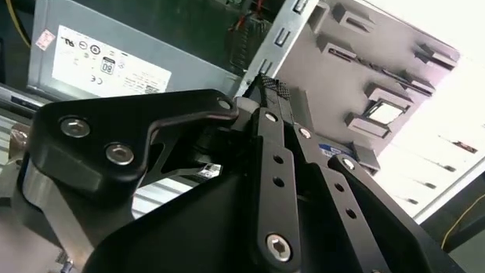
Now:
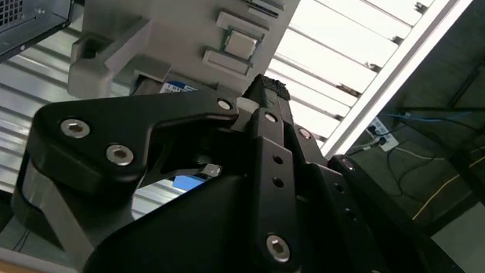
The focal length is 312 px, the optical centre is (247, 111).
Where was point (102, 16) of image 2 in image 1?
hidden
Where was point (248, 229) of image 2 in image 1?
on the gripper
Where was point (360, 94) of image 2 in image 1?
[476, 150]
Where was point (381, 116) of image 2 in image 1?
hidden
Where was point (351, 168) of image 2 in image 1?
on the gripper
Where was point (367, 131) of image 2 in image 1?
hidden
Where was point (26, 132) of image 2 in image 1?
hidden
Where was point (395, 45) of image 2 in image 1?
out of view
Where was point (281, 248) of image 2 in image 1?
on the gripper
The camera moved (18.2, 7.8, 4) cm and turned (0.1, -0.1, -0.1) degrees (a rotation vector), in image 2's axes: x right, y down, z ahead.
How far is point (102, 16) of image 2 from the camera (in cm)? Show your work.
Match in image 1: hidden, so can't triangulate
Depth ≈ 35.0 cm
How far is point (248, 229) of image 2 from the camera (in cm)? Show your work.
Match in image 1: it moves with the camera, so can't triangulate
Depth ≈ 6.9 cm
